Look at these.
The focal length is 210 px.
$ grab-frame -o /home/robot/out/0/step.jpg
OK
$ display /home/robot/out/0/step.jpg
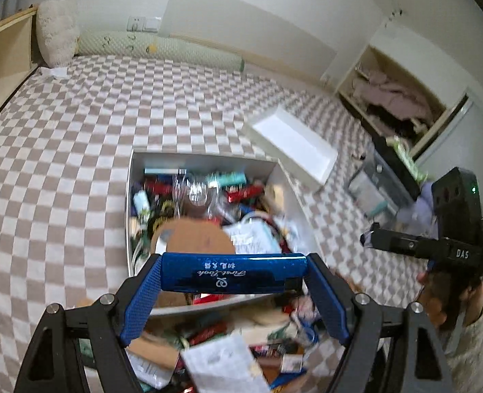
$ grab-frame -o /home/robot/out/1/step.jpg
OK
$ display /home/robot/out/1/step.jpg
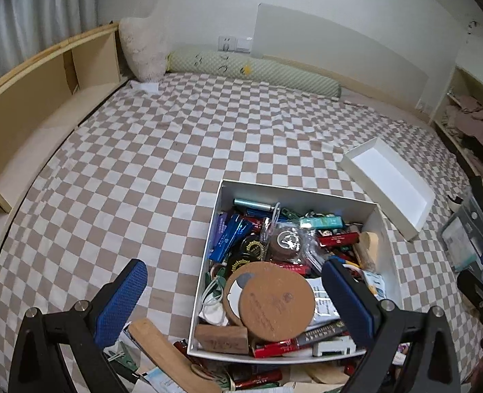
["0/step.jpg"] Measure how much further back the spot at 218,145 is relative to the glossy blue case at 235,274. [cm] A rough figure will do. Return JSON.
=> {"result_cm": 48}
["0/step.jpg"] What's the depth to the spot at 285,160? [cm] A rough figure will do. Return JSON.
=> {"result_cm": 63}
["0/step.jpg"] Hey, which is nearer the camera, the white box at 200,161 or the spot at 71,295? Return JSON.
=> {"result": "spot at 71,295"}
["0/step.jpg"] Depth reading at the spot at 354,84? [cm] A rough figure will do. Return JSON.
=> {"result_cm": 137}
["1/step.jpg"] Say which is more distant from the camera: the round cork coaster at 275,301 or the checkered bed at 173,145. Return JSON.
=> {"result": "checkered bed"}
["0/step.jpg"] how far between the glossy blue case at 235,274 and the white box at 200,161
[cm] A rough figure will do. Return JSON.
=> {"result_cm": 32}
